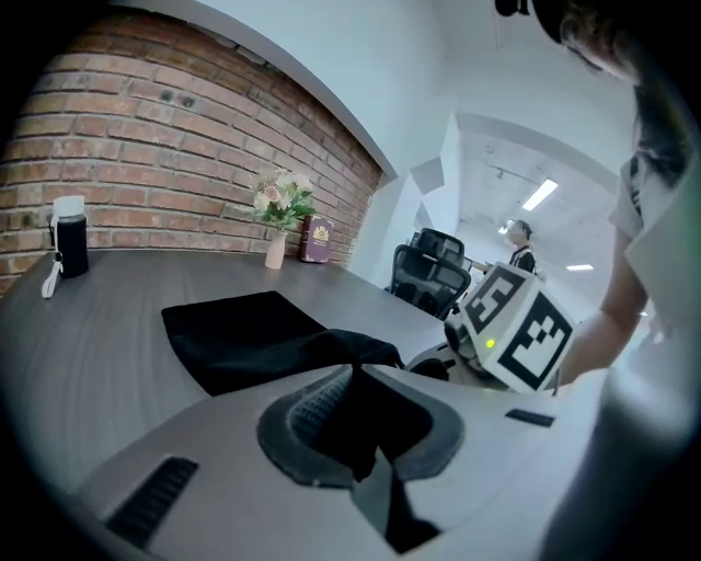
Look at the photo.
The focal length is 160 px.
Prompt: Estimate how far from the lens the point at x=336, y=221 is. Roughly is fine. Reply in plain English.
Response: The range from the camera to the point at x=336, y=221 is 91 centimeters.

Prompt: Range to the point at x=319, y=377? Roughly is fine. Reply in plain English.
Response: The distance from the camera to the point at x=319, y=377 is 9 centimeters.

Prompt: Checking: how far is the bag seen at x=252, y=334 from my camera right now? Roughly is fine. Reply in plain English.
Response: Looking through the camera, the bag seen at x=252, y=334 is about 23 centimeters away.

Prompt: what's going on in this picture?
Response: a gripper holds onto some black cloth on a gray table by a brick wall, with a second gripper covered in black and white markers and people nearby.

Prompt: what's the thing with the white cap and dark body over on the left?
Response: a bottle

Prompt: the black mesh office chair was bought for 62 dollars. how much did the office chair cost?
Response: the office chair cost 62 dollars.

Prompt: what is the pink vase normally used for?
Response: it's normally used for holding flowers.

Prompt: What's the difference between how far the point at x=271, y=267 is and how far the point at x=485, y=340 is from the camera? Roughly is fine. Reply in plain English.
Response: Along the depth axis, the point at x=271, y=267 lies beyond the point at x=485, y=340 by 45 centimeters.

